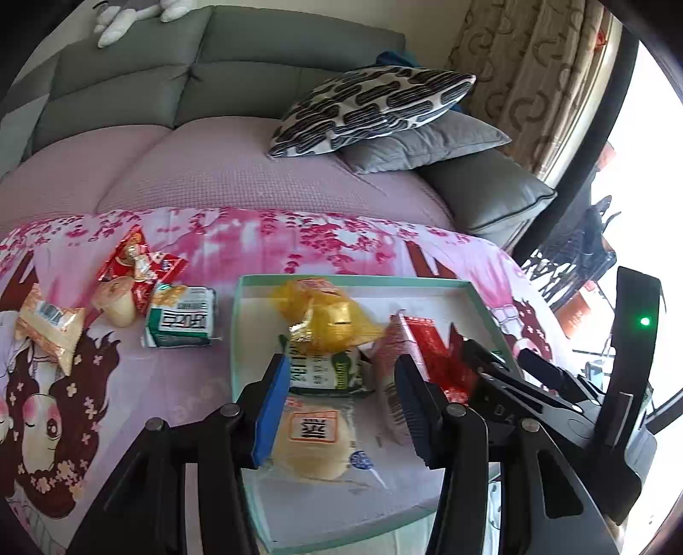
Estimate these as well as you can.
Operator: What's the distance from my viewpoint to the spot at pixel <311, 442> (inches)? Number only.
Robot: 5.4
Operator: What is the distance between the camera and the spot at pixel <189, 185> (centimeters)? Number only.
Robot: 35.1
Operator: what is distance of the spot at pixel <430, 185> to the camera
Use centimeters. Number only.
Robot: 58.0
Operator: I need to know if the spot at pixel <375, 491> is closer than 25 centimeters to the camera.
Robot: yes
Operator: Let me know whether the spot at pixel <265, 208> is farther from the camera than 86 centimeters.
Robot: no
